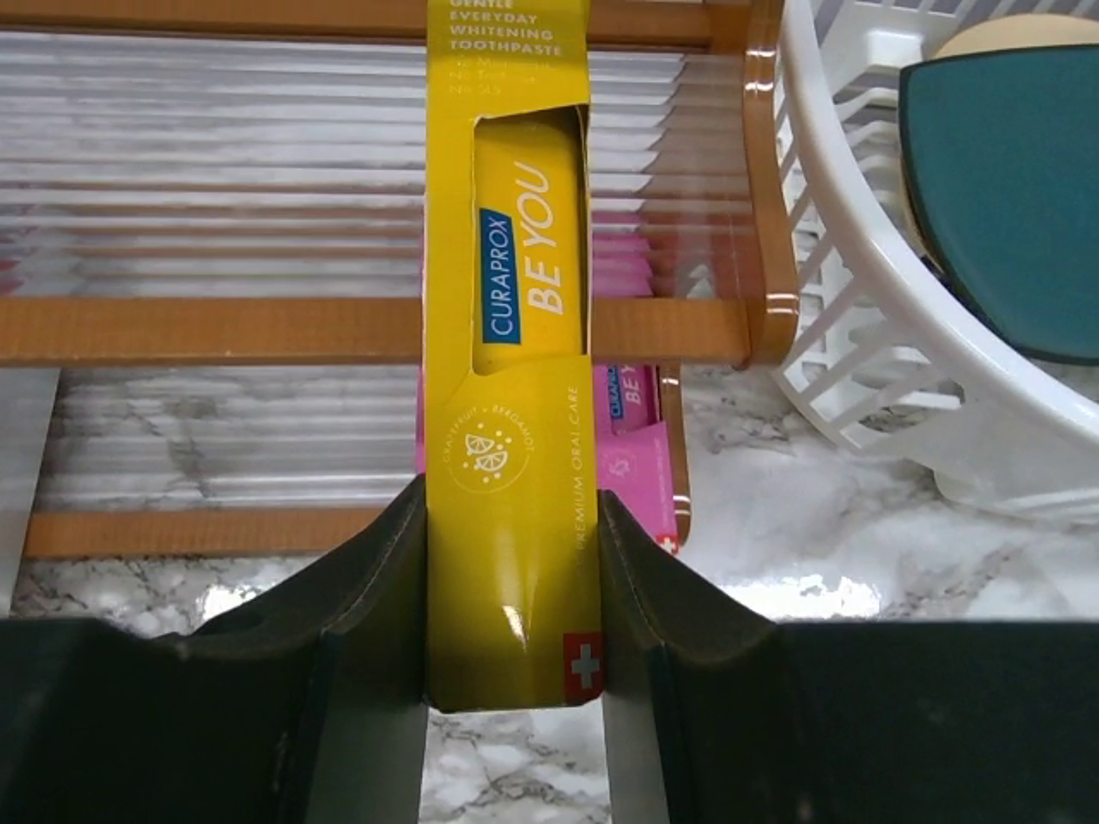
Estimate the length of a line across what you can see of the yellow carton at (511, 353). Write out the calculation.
Actual span ≈ 3.2 cm
Edge pixels: (424, 355), (587, 353)
Apparent span = √((587 - 424)² + (355 - 353)²) = 163 px
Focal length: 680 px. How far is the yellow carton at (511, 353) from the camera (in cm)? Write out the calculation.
Depth = focal length · actual span / apparent span = 680 · 3.2 / 163 = 13.3 cm
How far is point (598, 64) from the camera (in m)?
0.24
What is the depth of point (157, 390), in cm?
35.1
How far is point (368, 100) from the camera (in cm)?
24.4
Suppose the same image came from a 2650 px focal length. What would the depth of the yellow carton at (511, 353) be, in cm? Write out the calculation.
Depth = focal length · actual span / apparent span = 2650 · 3.2 / 163 = 52.0 cm
